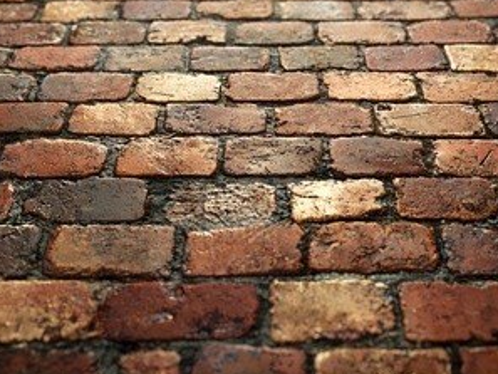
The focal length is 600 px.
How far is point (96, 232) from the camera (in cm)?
88.6
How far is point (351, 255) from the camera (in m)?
0.857
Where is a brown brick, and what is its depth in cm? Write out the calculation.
Location: (178, 311)
Endpoints: (99, 314), (257, 307)
Size in pixels = sqrt((257 - 99)^2 + (314 - 307)^2) = 158 px
Real size ≈ 21.0 cm
Depth = focal length * real size / size in pixels = 600 * 21.0 / 158 = 79.7 cm
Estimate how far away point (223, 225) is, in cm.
89.4
